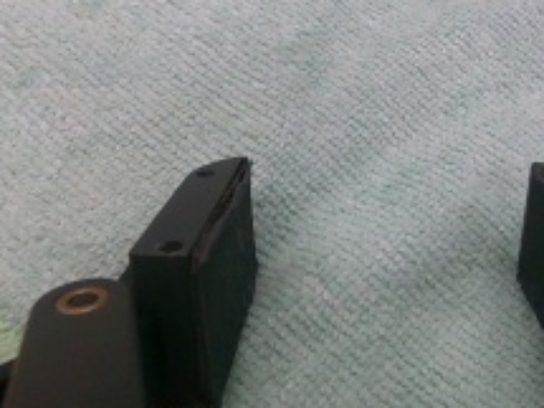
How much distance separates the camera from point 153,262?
2.92 inches

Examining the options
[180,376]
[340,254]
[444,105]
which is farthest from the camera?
[444,105]

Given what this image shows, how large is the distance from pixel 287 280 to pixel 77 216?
0.040m

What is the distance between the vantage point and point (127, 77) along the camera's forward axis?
123mm

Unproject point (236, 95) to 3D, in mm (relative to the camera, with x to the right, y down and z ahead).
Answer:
(-7, -23, 122)

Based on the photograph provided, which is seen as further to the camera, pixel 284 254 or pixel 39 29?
pixel 39 29

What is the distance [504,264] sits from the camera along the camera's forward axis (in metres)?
0.101

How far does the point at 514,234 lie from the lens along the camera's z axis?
4.11 inches

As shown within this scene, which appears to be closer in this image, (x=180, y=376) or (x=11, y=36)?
(x=180, y=376)

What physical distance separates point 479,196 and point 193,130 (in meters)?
0.060

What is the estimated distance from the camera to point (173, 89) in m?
0.122

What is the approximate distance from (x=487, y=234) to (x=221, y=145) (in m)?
0.057

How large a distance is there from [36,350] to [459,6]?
0.426ft

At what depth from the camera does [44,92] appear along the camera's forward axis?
0.120 metres

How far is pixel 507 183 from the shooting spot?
11.0 centimetres

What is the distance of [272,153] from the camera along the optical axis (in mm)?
114

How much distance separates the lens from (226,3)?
13.6 cm

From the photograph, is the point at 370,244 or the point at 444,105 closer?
the point at 370,244

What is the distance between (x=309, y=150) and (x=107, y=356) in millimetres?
63

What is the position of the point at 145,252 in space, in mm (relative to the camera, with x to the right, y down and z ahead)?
(-16, 6, 75)

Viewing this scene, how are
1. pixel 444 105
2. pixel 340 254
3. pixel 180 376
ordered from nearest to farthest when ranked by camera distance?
pixel 180 376 < pixel 340 254 < pixel 444 105

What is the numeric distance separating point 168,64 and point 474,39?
3.04 inches

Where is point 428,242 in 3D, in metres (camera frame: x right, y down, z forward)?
(0.030, 0.007, 0.102)
